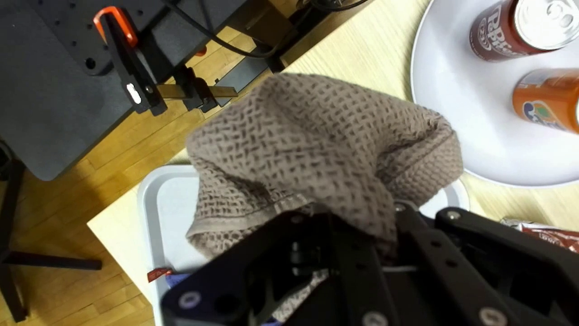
Has the brown cloth seen at (307, 150) got more than 0.2m of space between it and the camera? Write 1 for yes and 0 for no.
Answer: 0
Of the surface at (217, 160) and the black clamp seen at (131, 68), which lies nearer to the camera?
Answer: the surface at (217, 160)
Is the surface at (321, 184) located more distant from the camera compared to the surface at (52, 224)? Write 1 for yes and 0 for no.
Answer: 0
Work out how far the surface at (449, 275) is from the camera's viewpoint.
Answer: 0.082m
The surface at (160, 161) to the black clamp seen at (131, 68), how far?
Answer: 1.019m
Tell me if the surface at (33, 304) is beyond 3m from the camera. Write 1 for yes and 0 for no.
Answer: 0
From the camera, how far is the surface at (160, 161)?
Answer: 1.257m
